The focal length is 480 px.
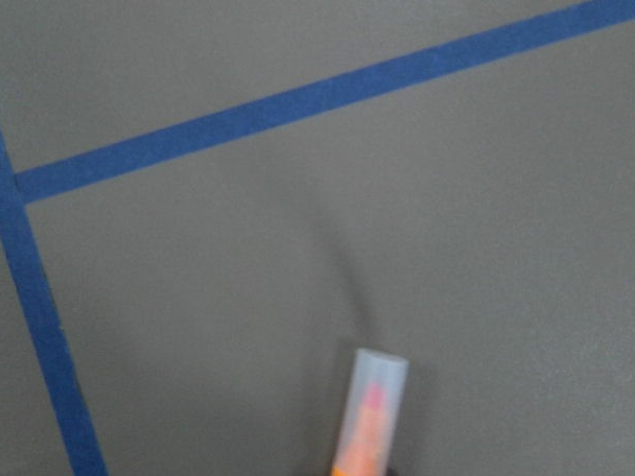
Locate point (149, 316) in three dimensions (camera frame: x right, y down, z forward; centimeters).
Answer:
(-5.3, 2.5, 15.4)

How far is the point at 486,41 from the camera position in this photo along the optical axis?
0.16m

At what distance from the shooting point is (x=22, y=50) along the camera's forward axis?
6.09 inches

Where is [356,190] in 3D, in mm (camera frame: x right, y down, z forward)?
(13, -16, 158)

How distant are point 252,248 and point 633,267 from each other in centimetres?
12.7

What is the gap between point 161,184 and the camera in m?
0.16

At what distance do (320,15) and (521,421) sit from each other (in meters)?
0.15

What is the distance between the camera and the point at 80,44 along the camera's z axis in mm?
156

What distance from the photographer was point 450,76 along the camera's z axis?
0.16 metres

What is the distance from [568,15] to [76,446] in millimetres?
214

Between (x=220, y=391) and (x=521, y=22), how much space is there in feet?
0.51

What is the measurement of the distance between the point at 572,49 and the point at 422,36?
2.01 inches

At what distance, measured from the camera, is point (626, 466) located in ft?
0.53

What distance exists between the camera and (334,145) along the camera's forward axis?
0.16 meters

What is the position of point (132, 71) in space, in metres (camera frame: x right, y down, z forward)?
(-0.060, -0.054, 0.156)

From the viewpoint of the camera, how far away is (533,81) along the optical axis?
6.39 inches

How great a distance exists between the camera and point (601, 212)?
16.2cm

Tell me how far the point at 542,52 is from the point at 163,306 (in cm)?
15.0
